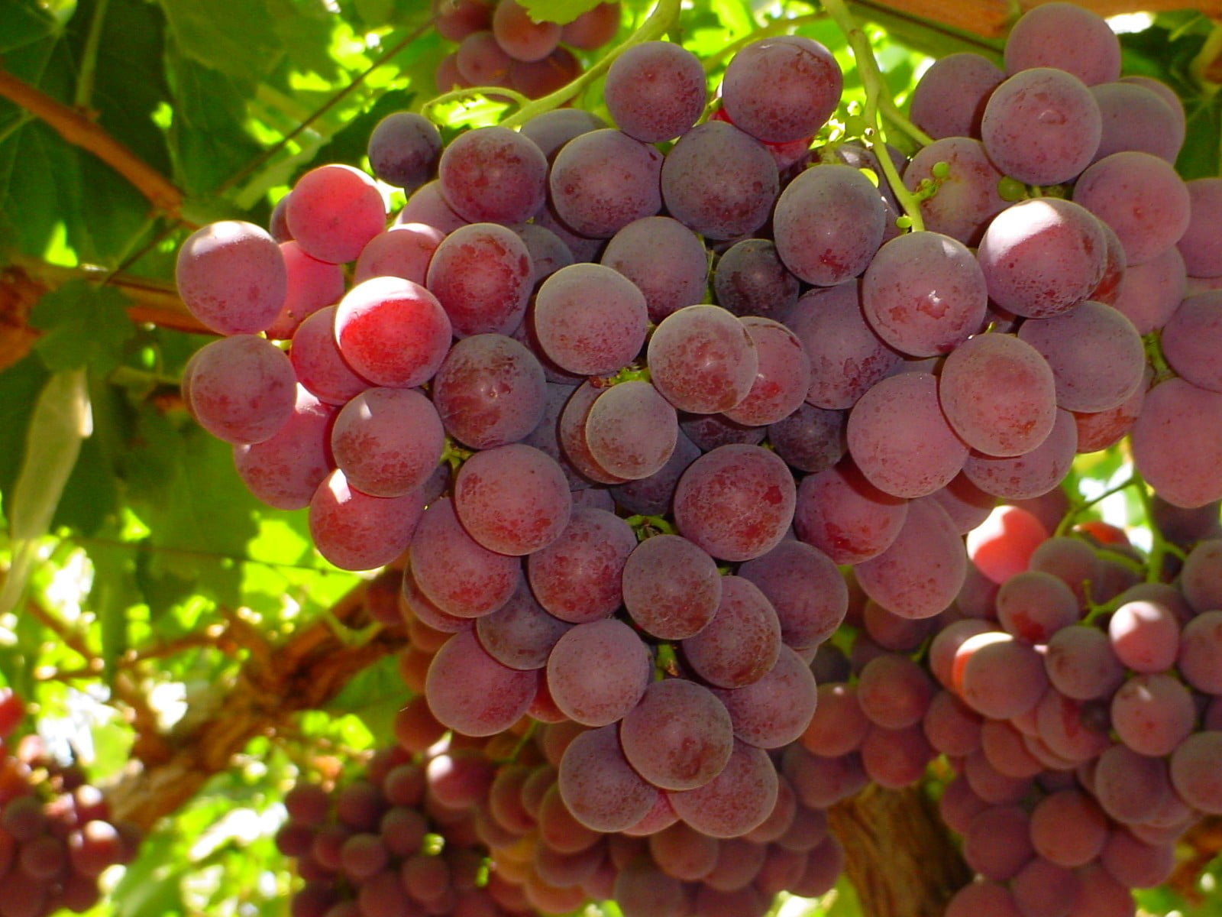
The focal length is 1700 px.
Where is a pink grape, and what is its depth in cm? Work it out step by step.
Position in the image: (736, 503)
Endpoints: (677, 523), (792, 481)
Size in pixels = √((792 − 677)² + (523 − 481)²) = 122 px
Real size ≈ 2.3 cm
Depth = focal length × real size ÷ size in pixels = 1700 × 2.3 ÷ 122 = 32.0 cm
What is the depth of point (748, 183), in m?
0.329
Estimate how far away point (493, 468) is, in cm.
31.7
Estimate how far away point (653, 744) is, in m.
0.319
